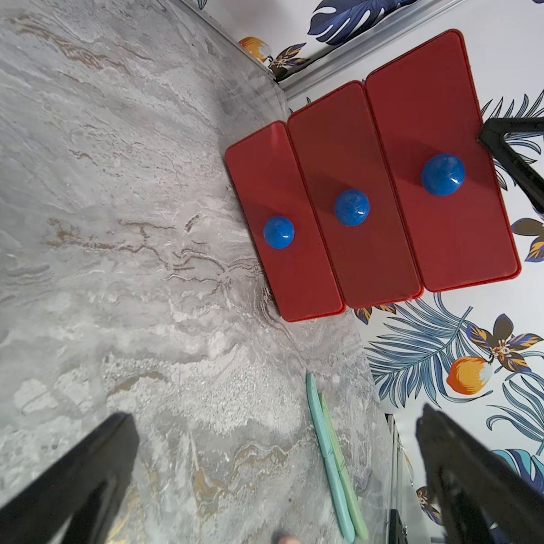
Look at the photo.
In gripper coordinates, the offset from the fingertips to the teal knife at (339, 499) is 66 millimeters right, 288 millimeters down and 125 millimeters forward.
